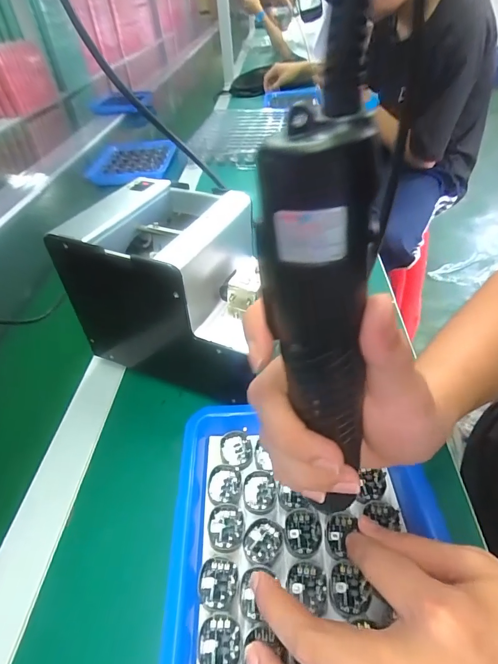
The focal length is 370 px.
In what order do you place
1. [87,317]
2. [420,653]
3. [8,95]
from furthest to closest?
[8,95], [87,317], [420,653]

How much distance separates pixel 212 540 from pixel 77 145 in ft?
5.462

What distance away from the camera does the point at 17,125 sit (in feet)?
4.581

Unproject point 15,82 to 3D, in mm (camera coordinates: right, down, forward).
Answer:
(-894, -954, 1427)

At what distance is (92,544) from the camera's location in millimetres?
287

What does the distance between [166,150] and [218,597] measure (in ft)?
3.063

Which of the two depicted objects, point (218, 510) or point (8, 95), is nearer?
point (218, 510)

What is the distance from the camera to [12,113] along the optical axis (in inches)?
57.92

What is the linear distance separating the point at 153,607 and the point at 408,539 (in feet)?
0.603

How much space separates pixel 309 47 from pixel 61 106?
4.439ft

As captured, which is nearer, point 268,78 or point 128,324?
point 128,324

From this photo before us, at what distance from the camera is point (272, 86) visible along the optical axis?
129.7 centimetres

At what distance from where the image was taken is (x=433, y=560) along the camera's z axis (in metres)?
0.196

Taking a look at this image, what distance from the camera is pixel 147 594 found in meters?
0.269

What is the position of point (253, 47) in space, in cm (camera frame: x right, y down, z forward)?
(2.8, -179.0, 234.4)

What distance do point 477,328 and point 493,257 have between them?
1.915 m

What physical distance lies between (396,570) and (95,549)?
222 millimetres

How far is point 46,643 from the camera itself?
0.237 metres

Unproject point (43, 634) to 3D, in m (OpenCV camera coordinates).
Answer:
(-0.132, 0.194, 0.239)

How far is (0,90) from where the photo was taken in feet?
4.491

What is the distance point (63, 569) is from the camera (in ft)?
0.887

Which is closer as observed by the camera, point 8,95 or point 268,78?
point 268,78

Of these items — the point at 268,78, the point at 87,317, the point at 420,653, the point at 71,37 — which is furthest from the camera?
the point at 71,37
